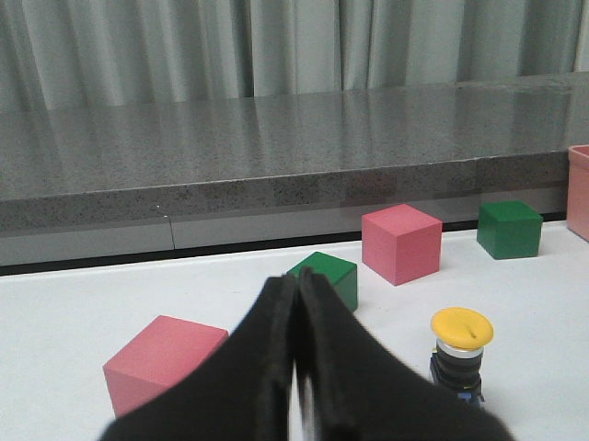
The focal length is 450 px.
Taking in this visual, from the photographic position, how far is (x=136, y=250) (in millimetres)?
563

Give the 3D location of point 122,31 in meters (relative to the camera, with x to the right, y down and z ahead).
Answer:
(-0.405, -0.397, 1.070)

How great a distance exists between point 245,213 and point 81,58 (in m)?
0.80

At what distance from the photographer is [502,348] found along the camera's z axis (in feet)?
1.25

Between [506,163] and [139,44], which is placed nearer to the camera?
[506,163]

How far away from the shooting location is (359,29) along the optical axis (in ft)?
3.58

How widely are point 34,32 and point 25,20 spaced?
0.04m

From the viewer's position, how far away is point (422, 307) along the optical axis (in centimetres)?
43.8

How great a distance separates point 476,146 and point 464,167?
0.06 m

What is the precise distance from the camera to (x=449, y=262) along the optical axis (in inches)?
20.02

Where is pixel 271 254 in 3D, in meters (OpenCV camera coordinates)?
(-0.030, 0.067, 0.553)

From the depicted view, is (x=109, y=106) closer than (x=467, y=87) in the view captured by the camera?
No

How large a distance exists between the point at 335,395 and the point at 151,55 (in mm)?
1172

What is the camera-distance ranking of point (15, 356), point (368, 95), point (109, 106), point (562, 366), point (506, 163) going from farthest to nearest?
point (109, 106), point (368, 95), point (506, 163), point (15, 356), point (562, 366)

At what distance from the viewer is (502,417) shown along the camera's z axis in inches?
12.55

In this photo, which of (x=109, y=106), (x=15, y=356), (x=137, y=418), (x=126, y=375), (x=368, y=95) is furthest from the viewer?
(x=109, y=106)

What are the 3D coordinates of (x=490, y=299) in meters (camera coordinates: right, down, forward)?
(0.191, 0.096, 0.443)

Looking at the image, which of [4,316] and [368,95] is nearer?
[4,316]

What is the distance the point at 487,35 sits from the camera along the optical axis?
1.18 meters

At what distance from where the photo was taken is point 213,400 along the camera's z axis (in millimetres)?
63

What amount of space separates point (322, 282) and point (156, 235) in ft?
1.56

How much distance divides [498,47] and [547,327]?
982 mm

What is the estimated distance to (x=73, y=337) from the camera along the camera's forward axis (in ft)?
1.41
